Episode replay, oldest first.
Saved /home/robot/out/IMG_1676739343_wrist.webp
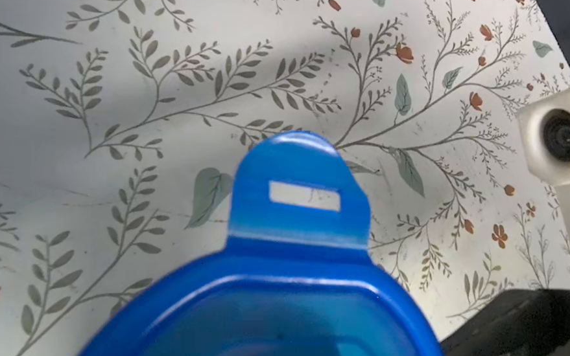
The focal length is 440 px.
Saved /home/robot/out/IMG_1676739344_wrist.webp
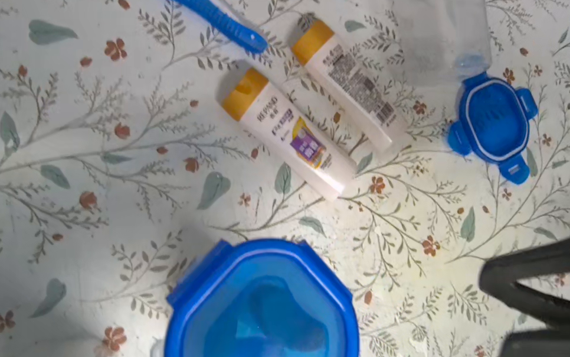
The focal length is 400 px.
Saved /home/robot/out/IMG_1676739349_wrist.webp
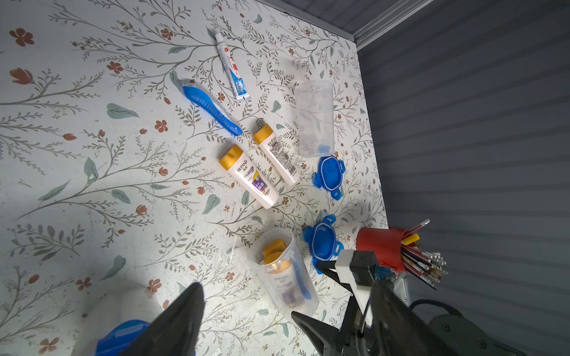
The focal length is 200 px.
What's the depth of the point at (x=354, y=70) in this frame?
Approximately 24.4 inches.
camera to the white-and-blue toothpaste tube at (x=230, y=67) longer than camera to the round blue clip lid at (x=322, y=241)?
no
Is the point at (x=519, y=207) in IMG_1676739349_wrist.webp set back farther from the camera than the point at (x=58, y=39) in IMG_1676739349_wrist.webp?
yes
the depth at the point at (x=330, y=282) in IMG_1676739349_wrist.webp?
Estimated at 18.4 inches.
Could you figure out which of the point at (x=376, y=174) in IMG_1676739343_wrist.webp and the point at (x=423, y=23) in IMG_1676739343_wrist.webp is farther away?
The point at (x=423, y=23) in IMG_1676739343_wrist.webp, it's more distant.
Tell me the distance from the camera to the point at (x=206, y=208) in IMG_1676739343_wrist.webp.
That's 9.5 inches.
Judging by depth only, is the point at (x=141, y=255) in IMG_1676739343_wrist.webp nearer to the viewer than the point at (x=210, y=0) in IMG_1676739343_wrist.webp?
yes
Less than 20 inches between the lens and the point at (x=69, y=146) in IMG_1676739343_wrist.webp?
yes
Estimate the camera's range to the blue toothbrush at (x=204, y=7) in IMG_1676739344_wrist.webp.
Maybe 12.6 inches.
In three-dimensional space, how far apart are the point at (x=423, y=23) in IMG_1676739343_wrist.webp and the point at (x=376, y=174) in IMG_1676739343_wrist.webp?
Close to 5.3 inches.
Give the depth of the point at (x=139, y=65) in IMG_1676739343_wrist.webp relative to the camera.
Looks like 9.8 inches.
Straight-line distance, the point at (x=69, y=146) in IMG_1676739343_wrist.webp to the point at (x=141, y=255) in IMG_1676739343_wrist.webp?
approx 2.2 inches
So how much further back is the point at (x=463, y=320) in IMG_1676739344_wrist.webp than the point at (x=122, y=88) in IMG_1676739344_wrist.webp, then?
by 2.7 inches
